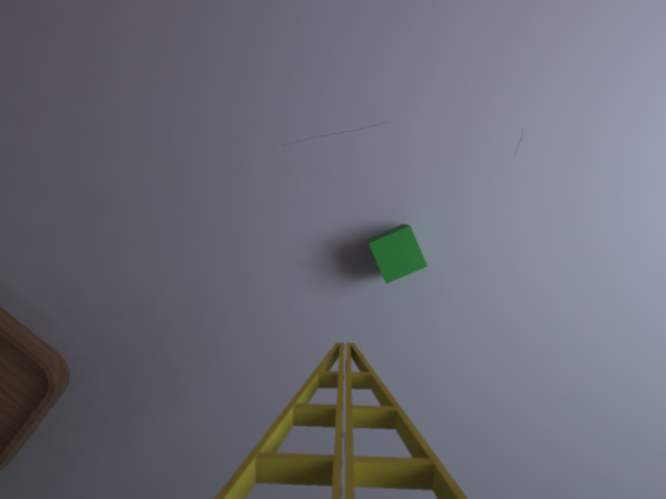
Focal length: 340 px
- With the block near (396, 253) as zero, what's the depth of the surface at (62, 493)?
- 6.2 centimetres more distance.
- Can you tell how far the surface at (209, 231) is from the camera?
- Estimated at 23.8 centimetres.
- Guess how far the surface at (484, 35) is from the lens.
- Around 21.5 centimetres.
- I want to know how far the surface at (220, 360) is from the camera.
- Estimated at 24.8 centimetres.
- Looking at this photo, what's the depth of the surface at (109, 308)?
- Looks like 24.8 centimetres.
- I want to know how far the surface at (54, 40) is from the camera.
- It's about 22.8 centimetres away.
